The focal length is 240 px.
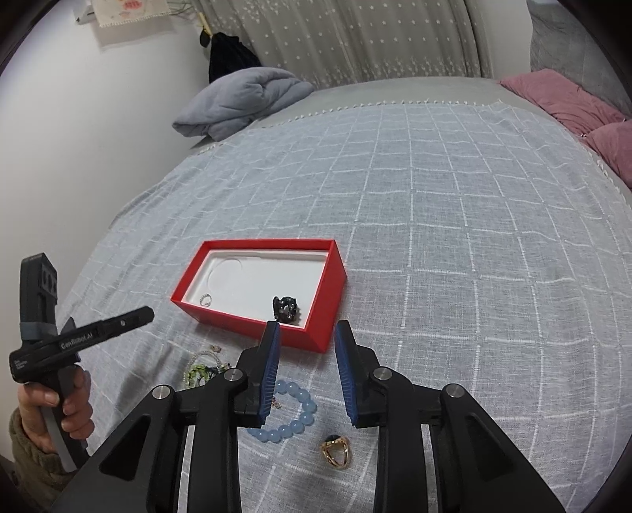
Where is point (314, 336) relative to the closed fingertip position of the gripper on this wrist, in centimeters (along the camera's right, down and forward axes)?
(0.4, 2.2, 6.6)

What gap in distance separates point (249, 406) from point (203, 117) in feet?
4.012

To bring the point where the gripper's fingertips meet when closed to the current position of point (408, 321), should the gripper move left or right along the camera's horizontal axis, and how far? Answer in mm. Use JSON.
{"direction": "right", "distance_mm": 94}

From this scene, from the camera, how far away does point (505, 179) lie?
27.9cm

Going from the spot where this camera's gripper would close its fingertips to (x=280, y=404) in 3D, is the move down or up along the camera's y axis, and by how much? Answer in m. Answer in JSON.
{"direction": "down", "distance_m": 0.092}

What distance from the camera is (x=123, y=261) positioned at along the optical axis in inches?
19.94

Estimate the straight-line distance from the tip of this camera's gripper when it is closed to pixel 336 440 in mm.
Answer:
111

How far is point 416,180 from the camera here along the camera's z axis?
339 mm

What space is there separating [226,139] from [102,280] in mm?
765

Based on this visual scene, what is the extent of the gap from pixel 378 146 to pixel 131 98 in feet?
5.816

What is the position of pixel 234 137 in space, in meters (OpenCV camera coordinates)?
(-0.314, -0.549, 0.898)

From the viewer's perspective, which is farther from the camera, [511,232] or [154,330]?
[154,330]

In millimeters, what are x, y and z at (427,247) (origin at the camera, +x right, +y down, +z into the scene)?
(139, -22, 256)

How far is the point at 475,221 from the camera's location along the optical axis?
10.03 inches

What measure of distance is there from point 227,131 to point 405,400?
3.922ft

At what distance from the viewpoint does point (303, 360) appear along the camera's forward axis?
0.223m

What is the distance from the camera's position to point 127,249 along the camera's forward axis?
54.1 cm

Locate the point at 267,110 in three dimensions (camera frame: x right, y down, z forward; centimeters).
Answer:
(-19.5, -75.1, 98.5)

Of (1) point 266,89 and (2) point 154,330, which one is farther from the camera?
(1) point 266,89

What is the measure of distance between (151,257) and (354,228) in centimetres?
43.0

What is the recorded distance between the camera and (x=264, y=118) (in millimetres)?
987

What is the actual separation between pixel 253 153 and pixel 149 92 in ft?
4.885

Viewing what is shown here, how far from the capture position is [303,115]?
80.7cm

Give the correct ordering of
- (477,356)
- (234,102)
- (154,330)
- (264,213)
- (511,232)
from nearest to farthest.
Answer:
(477,356), (511,232), (154,330), (264,213), (234,102)

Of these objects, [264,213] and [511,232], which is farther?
[264,213]

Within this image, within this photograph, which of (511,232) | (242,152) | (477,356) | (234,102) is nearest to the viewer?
(477,356)

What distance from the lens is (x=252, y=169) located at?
556 mm
